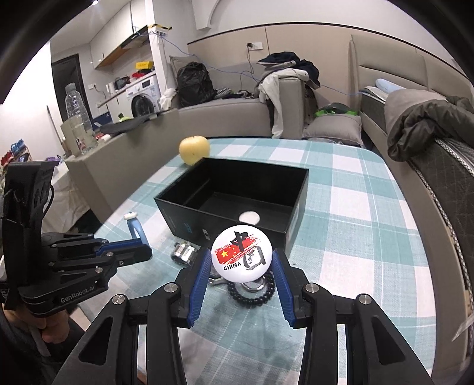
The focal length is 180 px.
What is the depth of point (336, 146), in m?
0.442
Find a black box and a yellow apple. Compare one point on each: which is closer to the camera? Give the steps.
Black box: pixel (204, 202), depth ≈ 31.5 cm
Yellow apple: pixel (195, 149), depth ≈ 39.3 cm
Depths: 31.5 < 39.3
Closer to the camera: black box
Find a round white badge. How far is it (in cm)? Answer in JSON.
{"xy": [240, 251], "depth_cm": 12.2}
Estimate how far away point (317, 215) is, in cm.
25.9
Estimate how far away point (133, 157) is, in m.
0.425
